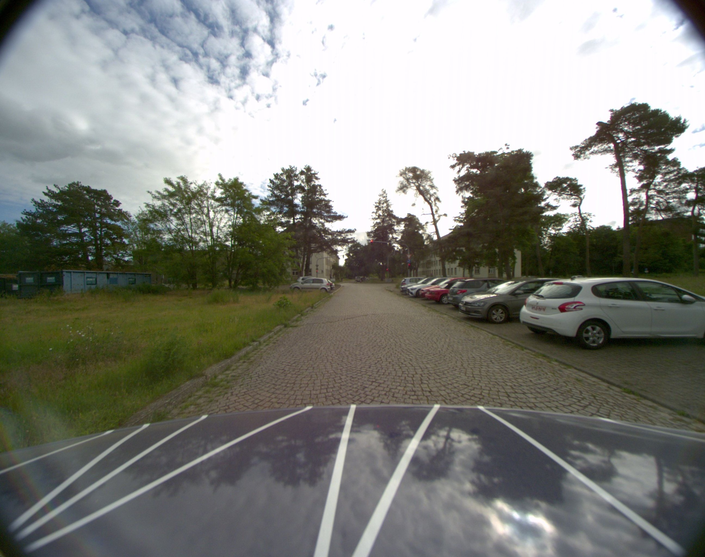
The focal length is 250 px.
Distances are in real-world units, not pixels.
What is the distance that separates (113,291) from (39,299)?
3281mm

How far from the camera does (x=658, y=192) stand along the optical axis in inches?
1600

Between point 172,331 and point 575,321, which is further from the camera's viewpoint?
point 172,331

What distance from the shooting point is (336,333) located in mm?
7390

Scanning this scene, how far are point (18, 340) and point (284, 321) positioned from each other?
21.6 feet

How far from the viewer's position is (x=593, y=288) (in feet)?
17.6

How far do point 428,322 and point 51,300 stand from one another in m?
18.5

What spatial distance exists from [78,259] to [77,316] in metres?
43.4

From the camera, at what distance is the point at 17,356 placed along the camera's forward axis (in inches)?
187

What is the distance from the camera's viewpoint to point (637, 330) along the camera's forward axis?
504 centimetres

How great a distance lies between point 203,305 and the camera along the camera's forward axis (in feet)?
44.5

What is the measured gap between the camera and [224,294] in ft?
46.3

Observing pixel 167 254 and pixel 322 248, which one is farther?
pixel 322 248

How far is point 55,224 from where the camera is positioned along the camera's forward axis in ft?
131

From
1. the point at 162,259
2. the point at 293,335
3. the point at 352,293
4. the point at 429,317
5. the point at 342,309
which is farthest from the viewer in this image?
the point at 352,293

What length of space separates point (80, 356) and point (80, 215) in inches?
2333

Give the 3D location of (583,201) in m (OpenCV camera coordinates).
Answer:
(37.21, -12.96, 40.17)

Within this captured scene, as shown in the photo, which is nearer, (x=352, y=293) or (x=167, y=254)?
(x=167, y=254)

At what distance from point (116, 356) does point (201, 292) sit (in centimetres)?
1662

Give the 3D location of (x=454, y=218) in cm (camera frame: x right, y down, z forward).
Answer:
(1994, -1240, 4893)

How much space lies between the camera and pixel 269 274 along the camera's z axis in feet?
67.0

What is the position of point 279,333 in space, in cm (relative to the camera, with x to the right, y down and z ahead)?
(-222, 157, 742)

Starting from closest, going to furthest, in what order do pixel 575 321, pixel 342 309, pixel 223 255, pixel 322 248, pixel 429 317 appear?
pixel 575 321 → pixel 429 317 → pixel 342 309 → pixel 223 255 → pixel 322 248
